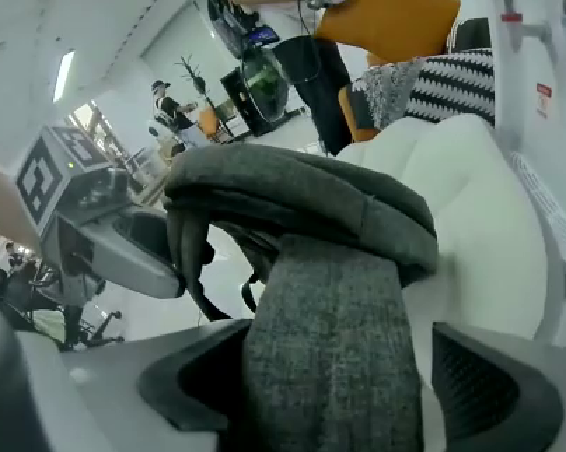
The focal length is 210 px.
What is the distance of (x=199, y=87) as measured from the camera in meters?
3.09

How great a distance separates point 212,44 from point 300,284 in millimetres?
4231

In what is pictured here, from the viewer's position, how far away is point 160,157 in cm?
425.5

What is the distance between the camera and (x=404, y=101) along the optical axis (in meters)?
0.50

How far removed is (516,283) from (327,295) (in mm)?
160

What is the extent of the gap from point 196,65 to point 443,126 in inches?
161.77

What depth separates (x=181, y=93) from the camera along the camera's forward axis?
11.254 ft

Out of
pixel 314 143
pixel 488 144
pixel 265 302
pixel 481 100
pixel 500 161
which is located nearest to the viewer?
pixel 265 302

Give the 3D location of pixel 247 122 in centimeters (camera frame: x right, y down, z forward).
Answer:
(-62.6, -164.1, 325.1)

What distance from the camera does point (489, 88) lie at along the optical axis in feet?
1.11

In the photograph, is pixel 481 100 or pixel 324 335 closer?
pixel 324 335

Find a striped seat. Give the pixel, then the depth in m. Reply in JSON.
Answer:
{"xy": [429, 86], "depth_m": 0.435}

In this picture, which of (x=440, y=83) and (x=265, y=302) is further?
(x=440, y=83)

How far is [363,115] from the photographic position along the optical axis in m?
0.60

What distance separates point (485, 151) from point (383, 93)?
0.46m

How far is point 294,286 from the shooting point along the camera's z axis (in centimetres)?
9.9

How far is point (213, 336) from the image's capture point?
0.08 meters

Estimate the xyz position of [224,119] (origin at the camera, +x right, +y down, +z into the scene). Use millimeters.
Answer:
(-1138, -1929, 3728)
